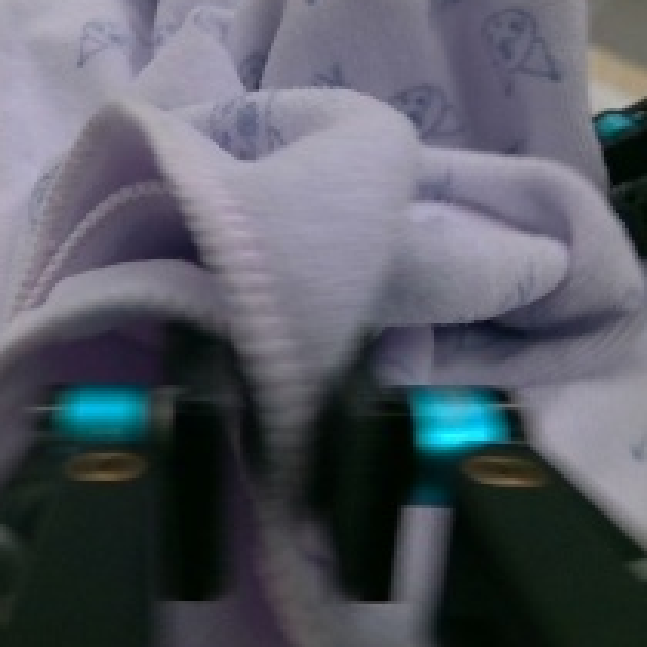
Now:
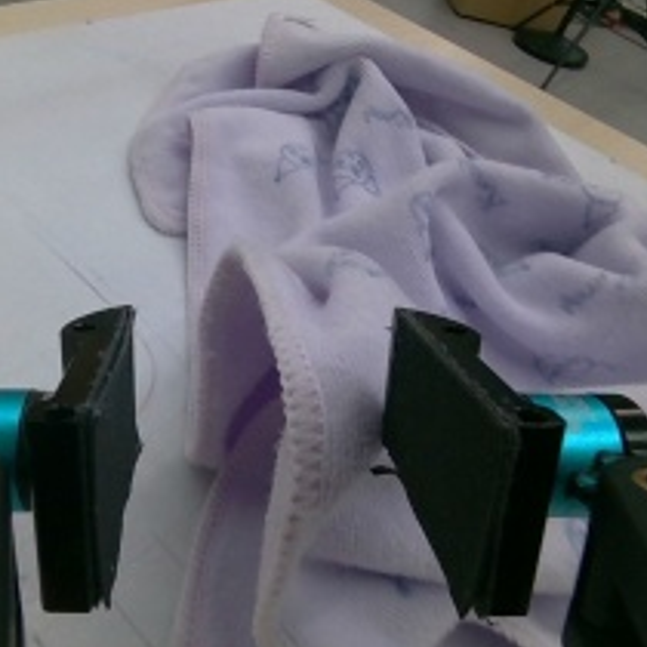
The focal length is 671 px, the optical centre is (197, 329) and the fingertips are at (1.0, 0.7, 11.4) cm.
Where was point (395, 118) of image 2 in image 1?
out of view
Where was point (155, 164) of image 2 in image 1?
out of view
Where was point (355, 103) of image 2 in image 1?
out of view
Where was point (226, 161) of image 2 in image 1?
[17, 48]
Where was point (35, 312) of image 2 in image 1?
out of view
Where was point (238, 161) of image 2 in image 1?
[33, 46]
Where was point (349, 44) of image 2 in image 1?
out of view
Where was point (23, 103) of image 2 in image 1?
out of view
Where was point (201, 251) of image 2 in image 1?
out of view
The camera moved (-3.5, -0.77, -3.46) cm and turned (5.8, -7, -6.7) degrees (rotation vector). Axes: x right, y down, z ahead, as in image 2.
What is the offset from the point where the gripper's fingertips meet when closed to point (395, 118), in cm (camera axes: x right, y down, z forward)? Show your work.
In image 1: out of view, so can't triangulate
Depth by eye ≈ 29.2 cm
Right of the camera = (x − centre x) × depth ÷ focal length = (395 − 197) × 29.2 ÷ 671 = 8.6 cm
Down from the camera = (y − centre y) × depth ÷ focal length = (118 − 329) × 29.2 ÷ 671 = -9.2 cm
Offset = (right, down, depth) − fingertips = (8.6, -9.2, 29.2) − (1.0, 0.7, 11.4) = (7.6, -9.9, 17.8) cm
If I closed now, would that point be between the fingertips? no
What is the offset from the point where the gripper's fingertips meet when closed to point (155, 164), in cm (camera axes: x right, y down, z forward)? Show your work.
In image 1: out of view, so can't triangulate
Depth by eye ≈ 28.9 cm
Right of the camera = (x − centre x) × depth ÷ focal length = (155 − 197) × 28.9 ÷ 671 = -1.8 cm
Down from the camera = (y − centre y) × depth ÷ focal length = (164 − 329) × 28.9 ÷ 671 = -7.1 cm
Offset = (right, down, depth) − fingertips = (-1.8, -7.1, 28.9) − (1.0, 0.7, 11.4) = (-2.8, -7.8, 17.5) cm
If I closed now, would that point be between the fingertips? no
